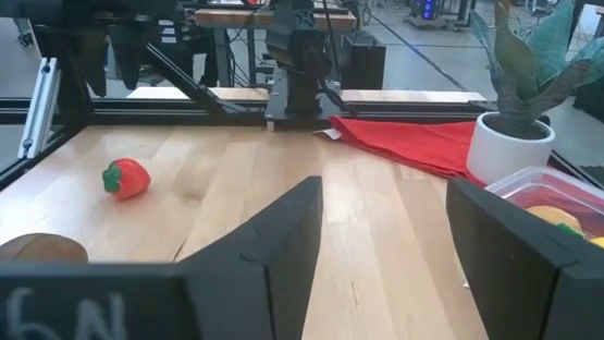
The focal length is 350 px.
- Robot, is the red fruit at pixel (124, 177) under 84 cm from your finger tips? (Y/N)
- Y
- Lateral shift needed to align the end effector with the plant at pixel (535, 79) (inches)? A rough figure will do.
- right by 8 in
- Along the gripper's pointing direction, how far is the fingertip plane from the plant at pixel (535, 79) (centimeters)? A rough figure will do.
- about 31 cm
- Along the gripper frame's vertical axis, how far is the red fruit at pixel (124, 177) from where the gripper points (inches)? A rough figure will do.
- down by 5 in
